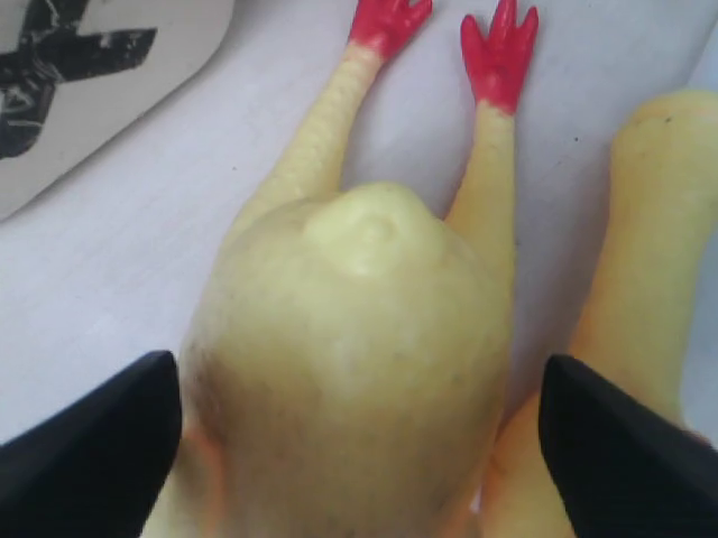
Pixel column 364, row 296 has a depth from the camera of 0.102 metres.
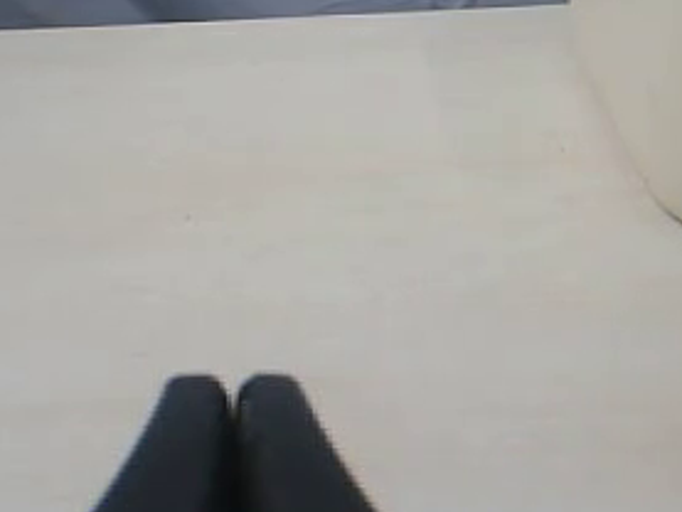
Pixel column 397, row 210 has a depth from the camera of 0.512 metres.
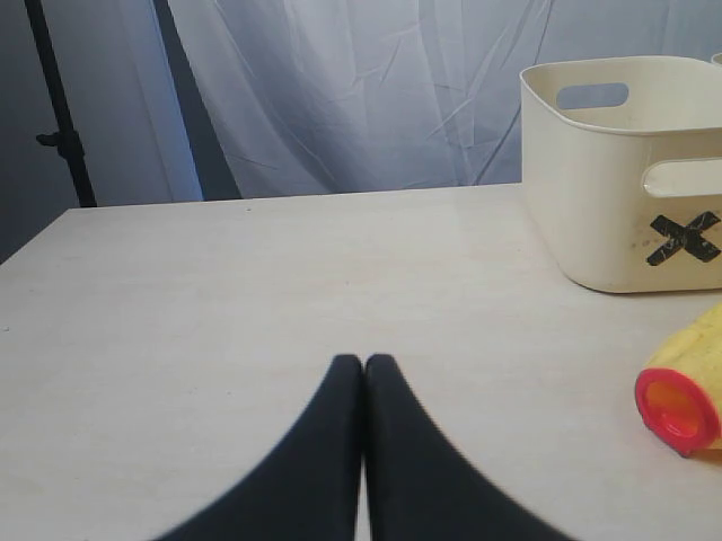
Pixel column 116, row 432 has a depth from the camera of 0.376 metres.
